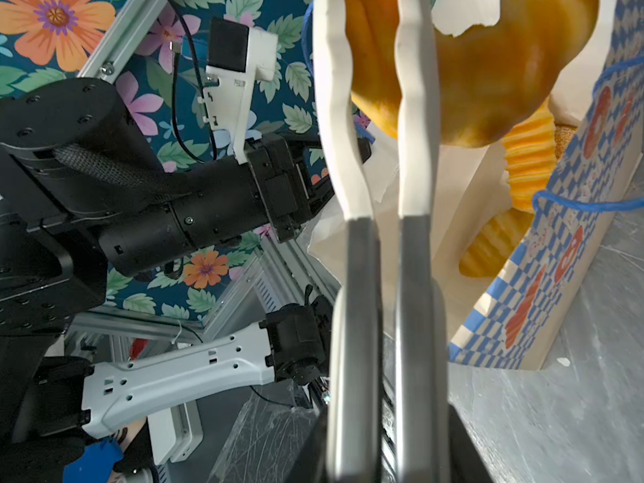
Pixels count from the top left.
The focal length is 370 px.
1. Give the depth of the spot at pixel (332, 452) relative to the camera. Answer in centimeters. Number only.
7.3
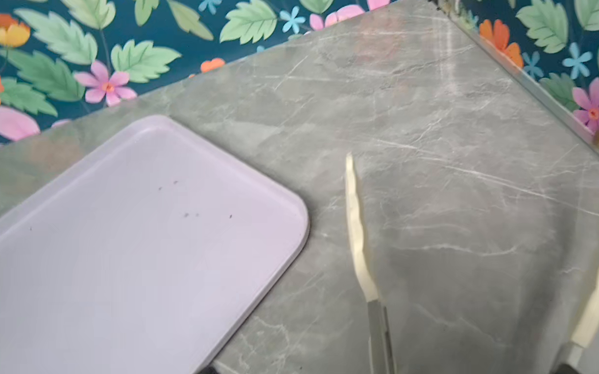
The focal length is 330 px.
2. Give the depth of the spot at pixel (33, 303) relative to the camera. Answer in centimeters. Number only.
31.0
